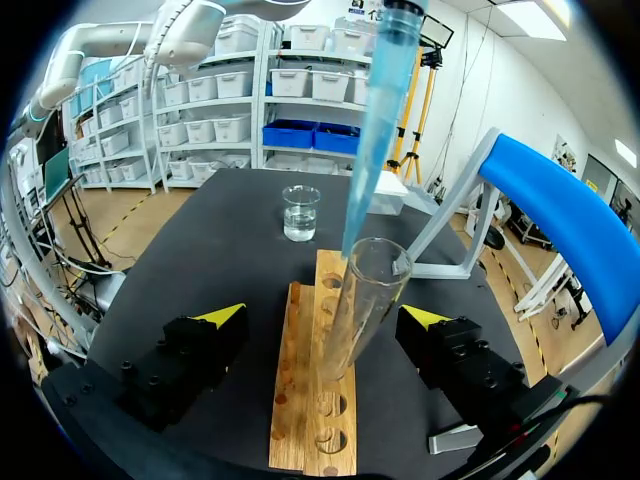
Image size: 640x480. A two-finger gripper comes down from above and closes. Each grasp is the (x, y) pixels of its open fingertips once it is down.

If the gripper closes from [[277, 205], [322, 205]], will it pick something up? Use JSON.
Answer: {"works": true}

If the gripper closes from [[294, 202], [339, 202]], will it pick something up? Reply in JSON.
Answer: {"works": false, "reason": "finger_hits_object"}

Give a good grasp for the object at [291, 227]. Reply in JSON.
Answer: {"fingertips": [[276, 208], [323, 211]]}

